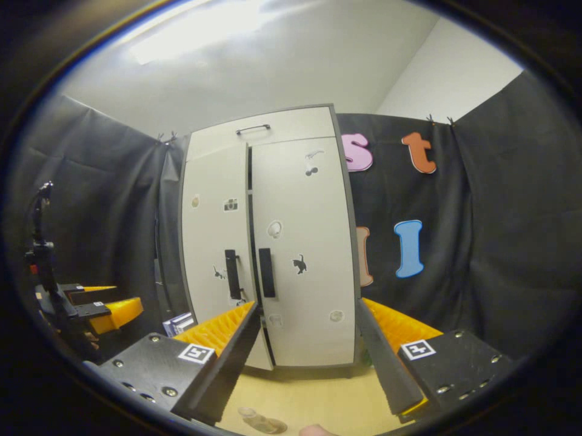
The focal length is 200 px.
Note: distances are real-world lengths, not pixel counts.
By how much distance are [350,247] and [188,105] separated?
2499 mm

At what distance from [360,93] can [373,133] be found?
5.395 feet

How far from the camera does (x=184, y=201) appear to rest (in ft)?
1.70

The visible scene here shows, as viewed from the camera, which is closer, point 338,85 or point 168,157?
point 168,157

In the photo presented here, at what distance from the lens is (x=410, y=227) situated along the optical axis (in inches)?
30.93

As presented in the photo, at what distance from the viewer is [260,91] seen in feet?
5.83

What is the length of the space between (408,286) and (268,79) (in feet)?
7.89

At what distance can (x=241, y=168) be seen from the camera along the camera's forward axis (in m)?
0.48

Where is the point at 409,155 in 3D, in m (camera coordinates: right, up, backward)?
(0.609, 0.378, -0.824)

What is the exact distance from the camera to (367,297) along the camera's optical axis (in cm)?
77.9

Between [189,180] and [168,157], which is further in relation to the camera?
[168,157]

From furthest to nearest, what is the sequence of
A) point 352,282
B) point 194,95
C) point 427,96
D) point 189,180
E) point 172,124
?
point 172,124 → point 194,95 → point 427,96 → point 189,180 → point 352,282

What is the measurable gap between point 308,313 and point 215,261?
0.960ft

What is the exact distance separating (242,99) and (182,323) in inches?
96.46

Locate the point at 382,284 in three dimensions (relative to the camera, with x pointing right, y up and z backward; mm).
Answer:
(419, -352, -776)

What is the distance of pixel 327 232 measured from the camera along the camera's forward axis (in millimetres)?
480

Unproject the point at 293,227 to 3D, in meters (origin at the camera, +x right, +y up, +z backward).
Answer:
(0.005, -0.027, -0.493)

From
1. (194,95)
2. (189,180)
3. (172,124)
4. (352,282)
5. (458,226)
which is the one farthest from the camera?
(172,124)

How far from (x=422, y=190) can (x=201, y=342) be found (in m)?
1.03

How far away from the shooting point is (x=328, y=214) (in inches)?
19.12

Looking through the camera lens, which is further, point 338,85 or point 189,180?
point 338,85

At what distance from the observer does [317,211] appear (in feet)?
1.61

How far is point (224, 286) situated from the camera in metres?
0.46
